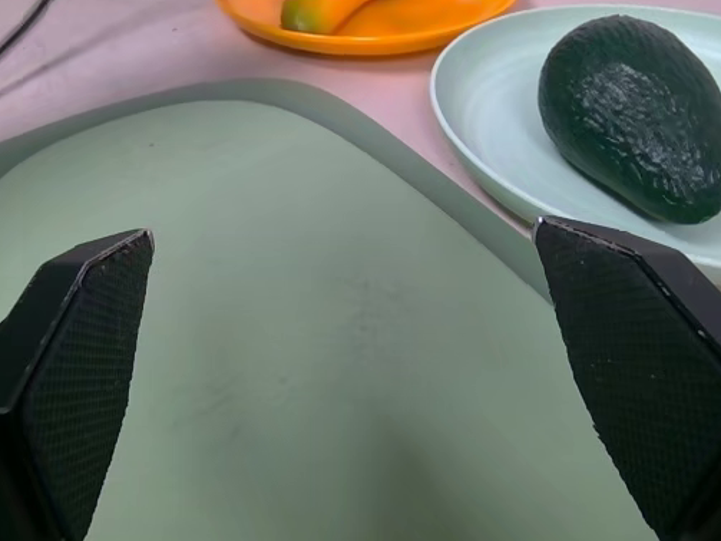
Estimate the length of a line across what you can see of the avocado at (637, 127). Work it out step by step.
True size ≈ 6.1 cm
Edge pixels: (600, 182), (690, 51)
Size in pixels = √((690 − 600)² + (182 − 51)²) = 159 px
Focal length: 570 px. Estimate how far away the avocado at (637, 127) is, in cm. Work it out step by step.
Distance from the camera = focal length × true size ÷ size in pixels = 570 × 6.1 ÷ 159 = 21.9 cm
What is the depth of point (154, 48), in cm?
35.6
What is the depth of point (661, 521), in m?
0.068
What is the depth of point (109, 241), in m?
0.089
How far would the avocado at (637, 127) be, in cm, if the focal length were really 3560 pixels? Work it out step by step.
Distance from the camera = focal length × true size ÷ size in pixels = 3560 × 6.1 ÷ 159 = 136.6 cm
